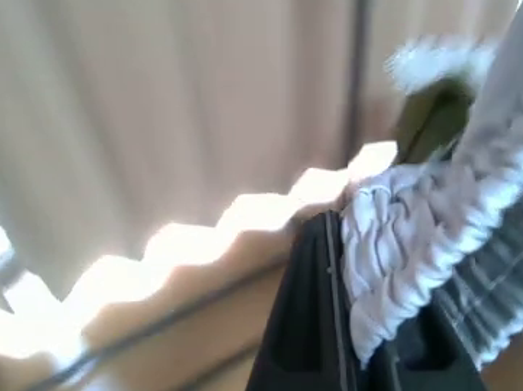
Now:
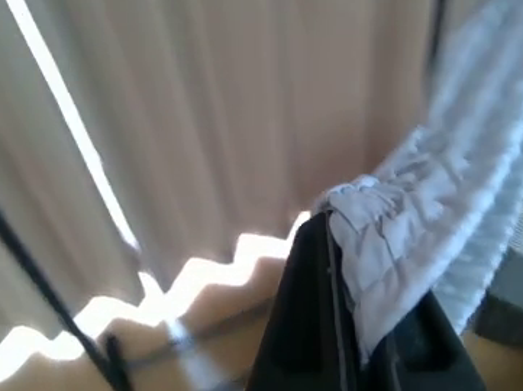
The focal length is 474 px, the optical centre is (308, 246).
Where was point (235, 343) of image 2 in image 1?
[143, 362]
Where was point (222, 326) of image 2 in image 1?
[126, 342]
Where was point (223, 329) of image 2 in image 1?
[128, 345]
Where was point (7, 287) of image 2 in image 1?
out of view
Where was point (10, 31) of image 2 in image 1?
out of view
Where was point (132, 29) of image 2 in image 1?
out of view
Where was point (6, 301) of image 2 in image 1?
out of view
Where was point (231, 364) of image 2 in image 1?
out of view
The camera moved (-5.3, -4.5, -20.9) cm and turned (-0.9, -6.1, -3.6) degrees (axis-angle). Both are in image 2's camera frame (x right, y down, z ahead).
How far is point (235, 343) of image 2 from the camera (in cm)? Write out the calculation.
In image 1: (143, 362)
Lens distortion: small
Without the rotation = (143, 362) rotated by (0.9, 6.1, 3.6) degrees = (192, 342)
Parallax in x = 192 - 235 = -43 px
Pixels from centre = 192 - 308 = -116 px
Depth = (focal length × move right - pixels from centre × move ahead) / parallax = (474 × (-5.3) - (-116) × (-20.9)) / (-43) = (-2512.2 - 2424.4) / (-43) = -4936.6 / (-43) = 114.8 cm
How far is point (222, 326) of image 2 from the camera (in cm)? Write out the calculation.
In image 1: (126, 342)
Lens distortion: small
Without the rotation = (126, 342) rotated by (0.9, 6.1, 3.6) degrees = (177, 321)
Parallax in x = 177 - 222 = -45 px
Pixels from centre = 177 - 308 = -131 px
Depth = (focal length × move right - pixels from centre × move ahead) / parallax = (474 × (-5.3) - (-131) × (-20.9)) / (-45) = (-2512.2 - 2737.9) / (-45) = -5250.1 / (-45) = 116.7 cm
